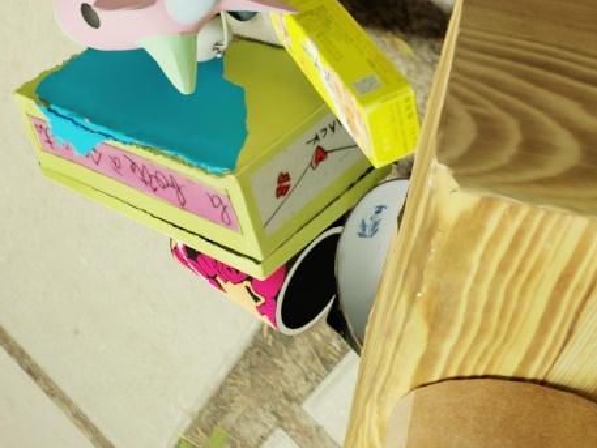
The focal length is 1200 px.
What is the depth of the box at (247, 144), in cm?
75.4
